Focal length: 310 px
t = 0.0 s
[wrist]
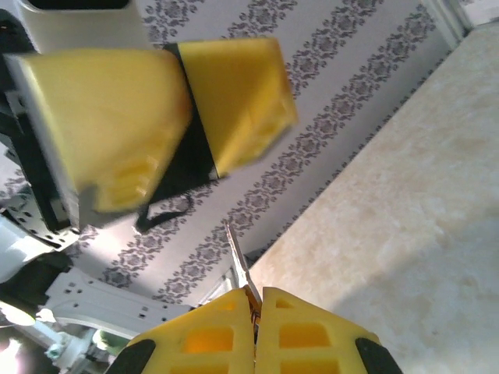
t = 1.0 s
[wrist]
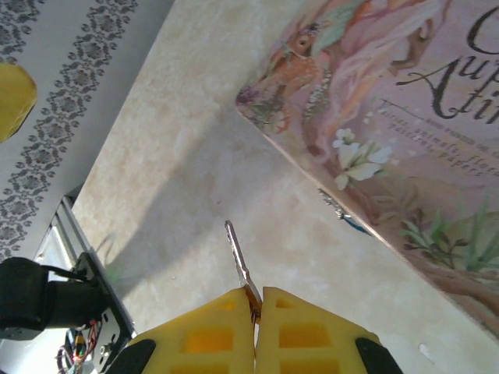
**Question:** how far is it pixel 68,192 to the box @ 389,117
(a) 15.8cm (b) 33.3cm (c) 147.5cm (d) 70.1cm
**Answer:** (d)

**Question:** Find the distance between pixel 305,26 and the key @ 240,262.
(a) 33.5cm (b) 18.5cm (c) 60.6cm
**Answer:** (b)

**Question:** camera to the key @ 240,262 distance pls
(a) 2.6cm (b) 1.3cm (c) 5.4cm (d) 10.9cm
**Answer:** (d)

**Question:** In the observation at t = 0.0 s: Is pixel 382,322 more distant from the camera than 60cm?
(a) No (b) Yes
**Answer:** (a)

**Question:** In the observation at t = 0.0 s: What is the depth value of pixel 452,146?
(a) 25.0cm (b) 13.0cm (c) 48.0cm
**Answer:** (c)

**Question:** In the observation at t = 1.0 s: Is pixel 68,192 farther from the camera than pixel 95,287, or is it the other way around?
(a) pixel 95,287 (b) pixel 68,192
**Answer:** (b)

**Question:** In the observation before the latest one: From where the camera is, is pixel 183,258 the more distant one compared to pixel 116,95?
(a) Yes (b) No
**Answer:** (a)

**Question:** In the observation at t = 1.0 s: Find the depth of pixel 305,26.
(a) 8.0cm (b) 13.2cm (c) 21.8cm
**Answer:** (c)

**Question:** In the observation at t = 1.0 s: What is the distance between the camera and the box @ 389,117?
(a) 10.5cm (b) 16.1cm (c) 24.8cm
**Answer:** (b)

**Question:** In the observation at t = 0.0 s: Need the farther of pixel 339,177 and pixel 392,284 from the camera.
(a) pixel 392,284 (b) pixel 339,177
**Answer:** (b)

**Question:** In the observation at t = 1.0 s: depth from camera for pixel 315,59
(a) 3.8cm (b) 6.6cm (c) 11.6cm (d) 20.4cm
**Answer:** (d)

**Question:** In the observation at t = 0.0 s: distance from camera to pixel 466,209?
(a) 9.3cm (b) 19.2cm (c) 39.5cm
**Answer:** (c)

